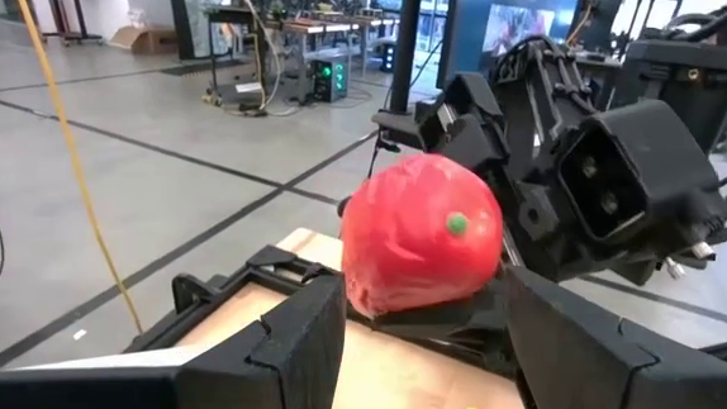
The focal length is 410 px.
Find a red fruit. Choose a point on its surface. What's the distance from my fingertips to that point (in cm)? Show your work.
Where the fingertips would meet: at (423, 280), depth ~ 11.0 cm
Red fruit: at (423, 223), depth ~ 12.2 cm
Forward = object depth - fingertip depth = 12.2 - 11.0 = 1.2 cm
Right of the fingertips ~ 0.1 cm
Down from the fingertips ~ -1.5 cm
Straight-line distance = sqrt(forward**2 + right**2 + down**2) = sqrt(1.2**2 + 0.1**2 + (-1.5)**2) = 1.9 cm
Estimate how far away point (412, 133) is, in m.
0.986
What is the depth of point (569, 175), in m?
0.192
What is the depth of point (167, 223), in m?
2.338
